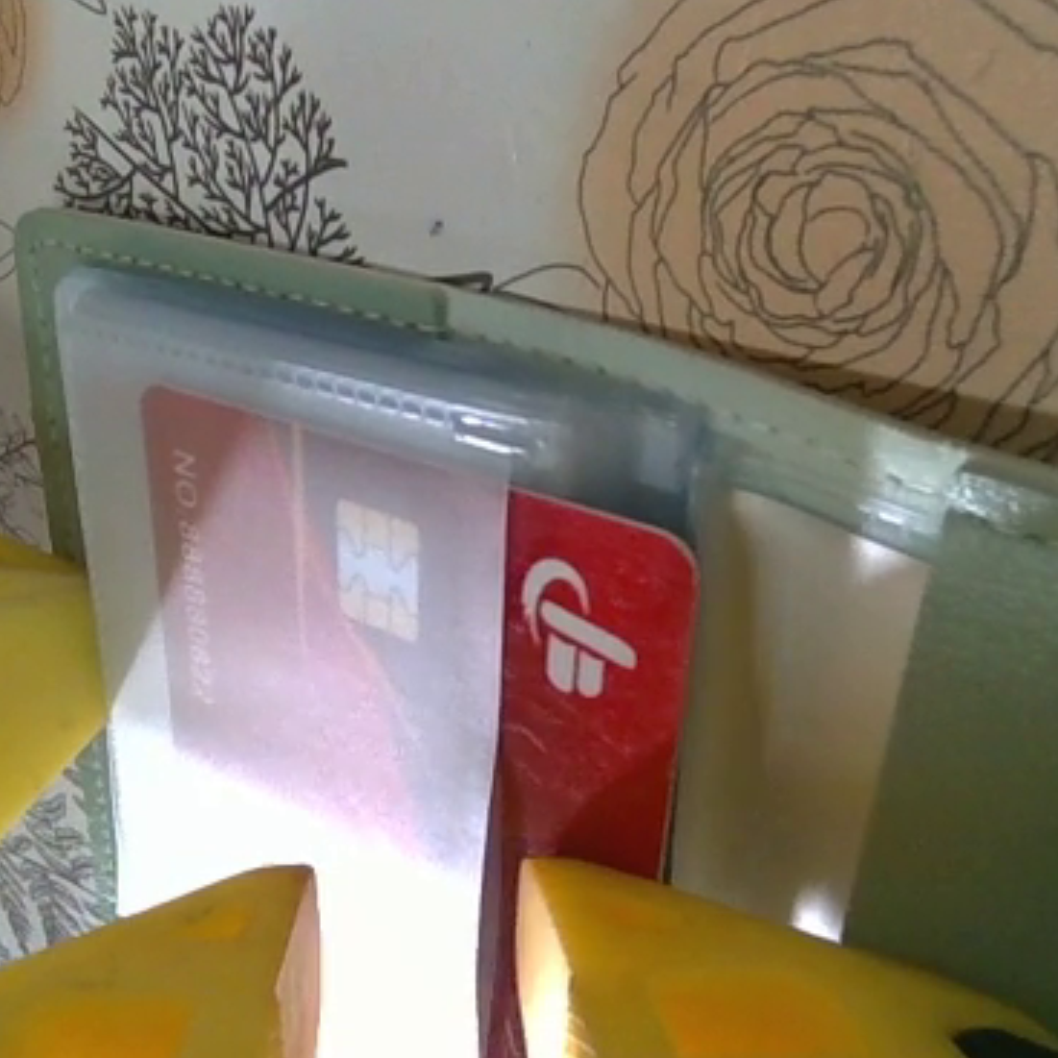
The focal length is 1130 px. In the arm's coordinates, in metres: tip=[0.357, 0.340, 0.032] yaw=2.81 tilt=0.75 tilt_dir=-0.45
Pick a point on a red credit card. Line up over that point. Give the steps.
Red credit card: at (603, 661)
Spot straight below the gripper: (469, 878)
Error right in the image ≈ 0.012 m
Error up in the image ≈ 0.025 m
Image right, in the arm's axes = (cos(yaw), sin(yaw)) = (cos(2.81), sin(2.81)) = (-0.946, 0.326)
Image up, in the arm's axes = (-sin(yaw), cos(yaw)) = (-0.326, -0.946)
Move = error right × image right + error up × image up = 0.012 × (-0.946, 0.326) + 0.025 × (-0.326, -0.946) = (-0.020, -0.020) m
New position = tip + move = (0.357, 0.340) + (-0.020, -0.020) = (0.337, 0.320) m
Length of the move = √((-0.020)² + (-0.020)²) = 0.028 m
Lined up before moving (within 0.02 m)? 0.028 ≥ 0.02, so no
